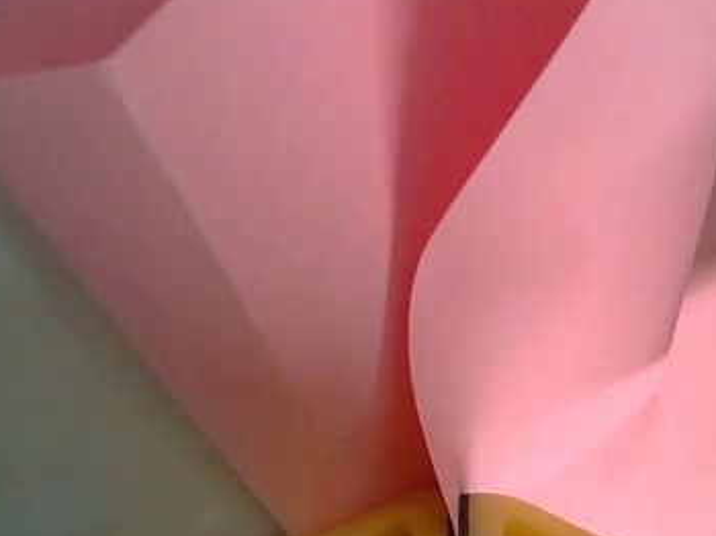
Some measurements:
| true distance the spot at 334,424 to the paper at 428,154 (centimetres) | 2.8 |
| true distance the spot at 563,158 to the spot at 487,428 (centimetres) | 3.2 |
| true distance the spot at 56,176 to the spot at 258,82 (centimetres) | 1.6 |
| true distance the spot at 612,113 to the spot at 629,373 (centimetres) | 4.0 |
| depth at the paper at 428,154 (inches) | 3.0 |
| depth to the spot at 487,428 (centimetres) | 9.3 |
